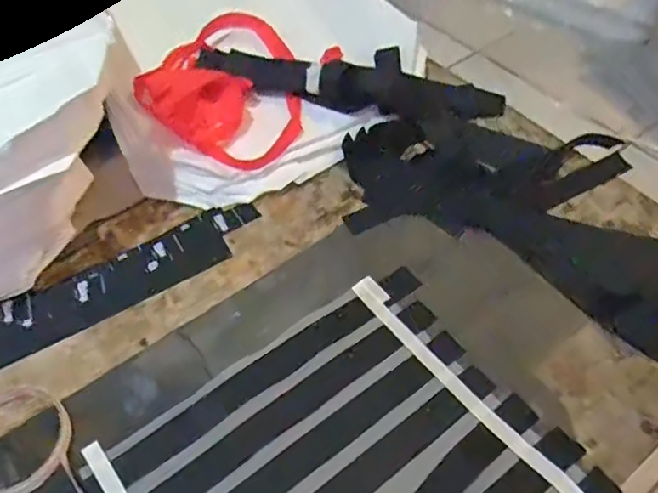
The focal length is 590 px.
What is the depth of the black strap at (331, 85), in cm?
64.6
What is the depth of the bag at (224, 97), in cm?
63.6
